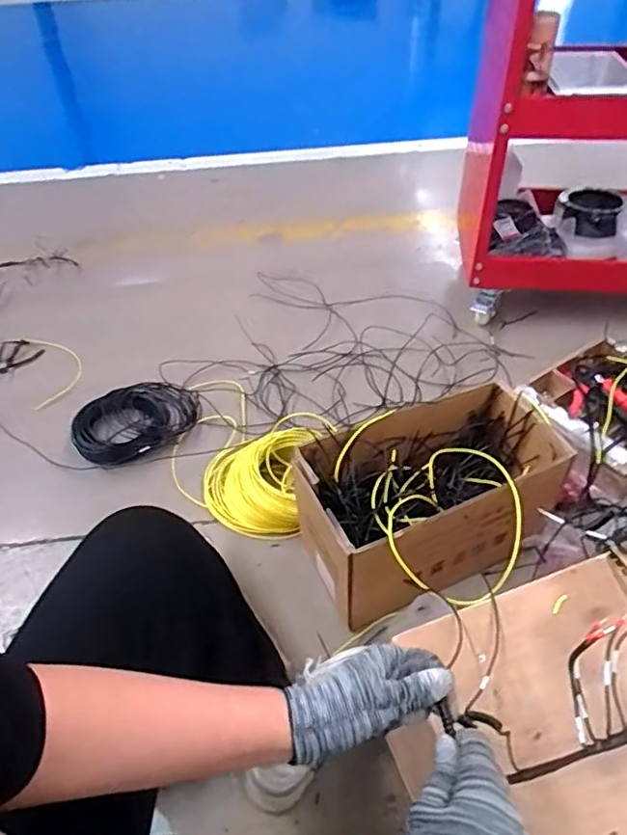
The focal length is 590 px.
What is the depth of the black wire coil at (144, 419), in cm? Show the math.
Edges: (74, 448), (195, 392)
Actual size ~ 29.2 cm
Apparent size = sqrt((195 - 74)**2 + (448 - 392)**2) = 133 px
Depth = focal length * actual size / apparent size = 590 * 29.2 / 133 = 129.5 cm
